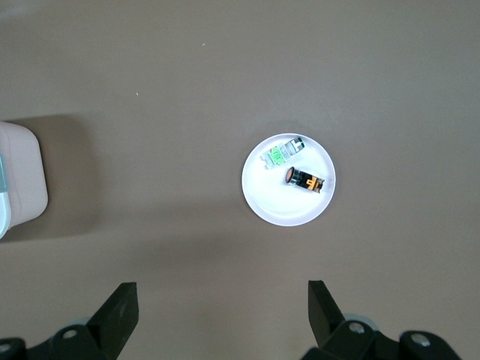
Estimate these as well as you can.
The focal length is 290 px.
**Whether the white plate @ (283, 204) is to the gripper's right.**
yes

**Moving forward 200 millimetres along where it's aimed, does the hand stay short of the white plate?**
yes

